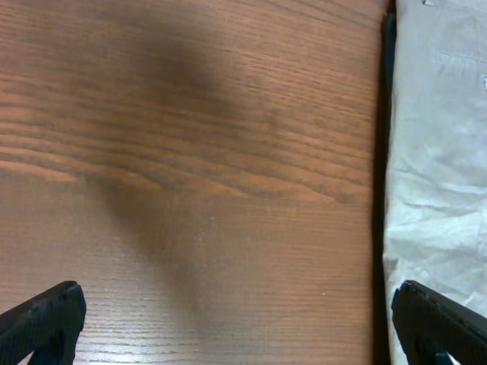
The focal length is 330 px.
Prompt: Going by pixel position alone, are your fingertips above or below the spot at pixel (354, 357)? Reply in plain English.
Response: In the image, the fingertips are above the spot at pixel (354, 357).

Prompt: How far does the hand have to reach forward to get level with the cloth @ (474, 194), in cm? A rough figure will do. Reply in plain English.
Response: Along where the gripper points, the separation between its tips and the cloth @ (474, 194) is 24 cm.

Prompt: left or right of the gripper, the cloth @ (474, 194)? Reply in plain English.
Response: To line up with the cloth @ (474, 194), the gripper must shift right.

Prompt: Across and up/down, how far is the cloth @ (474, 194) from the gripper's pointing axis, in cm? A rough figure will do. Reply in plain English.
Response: The in-plane displacement from the gripper axis to the cloth @ (474, 194) amounts to 26 cm right and 10 cm down.

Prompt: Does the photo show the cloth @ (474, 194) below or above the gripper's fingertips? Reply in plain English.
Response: The cloth @ (474, 194) appears above the gripper's fingertips in the photo.

